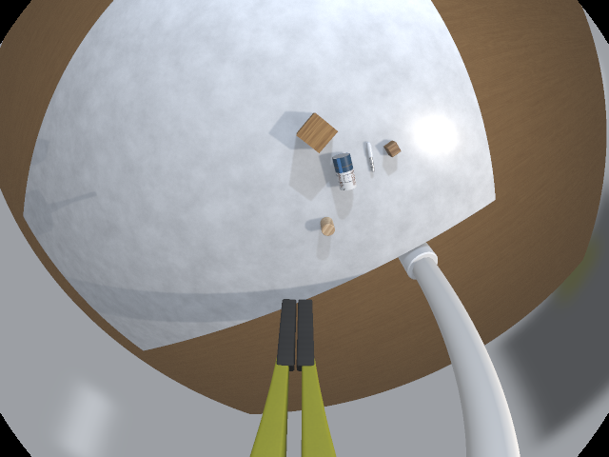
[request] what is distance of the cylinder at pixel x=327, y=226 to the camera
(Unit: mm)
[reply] about 420 millimeters
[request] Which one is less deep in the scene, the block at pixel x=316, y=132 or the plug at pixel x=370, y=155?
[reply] the block
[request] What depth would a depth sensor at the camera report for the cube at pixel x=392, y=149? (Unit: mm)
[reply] about 357 millimeters
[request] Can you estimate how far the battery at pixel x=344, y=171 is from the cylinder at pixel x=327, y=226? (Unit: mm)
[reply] about 109 millimeters
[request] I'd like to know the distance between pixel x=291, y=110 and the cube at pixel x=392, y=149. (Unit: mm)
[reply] about 190 millimeters
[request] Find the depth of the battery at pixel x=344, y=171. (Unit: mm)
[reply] about 368 millimeters
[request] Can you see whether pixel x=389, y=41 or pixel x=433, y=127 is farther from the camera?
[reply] pixel x=433, y=127
